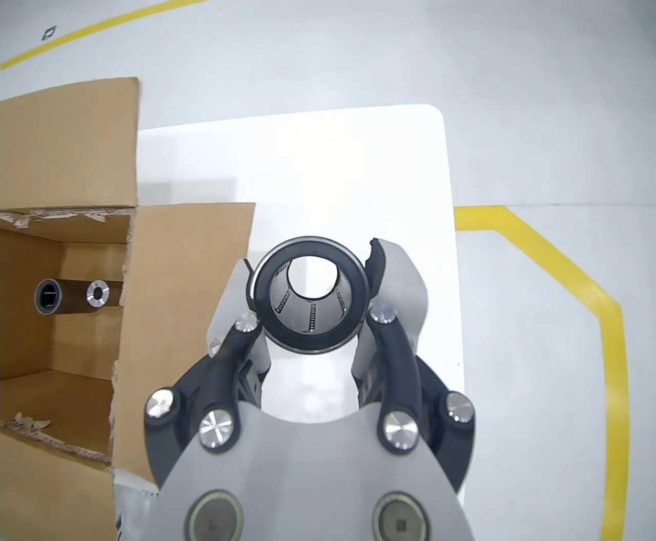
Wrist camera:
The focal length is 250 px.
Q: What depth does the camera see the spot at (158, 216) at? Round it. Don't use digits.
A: Eight inches
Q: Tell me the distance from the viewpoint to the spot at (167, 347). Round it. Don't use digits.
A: Eight inches
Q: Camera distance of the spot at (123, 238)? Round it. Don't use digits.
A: Thirteen inches
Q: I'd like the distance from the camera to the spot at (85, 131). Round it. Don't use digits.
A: Eight inches
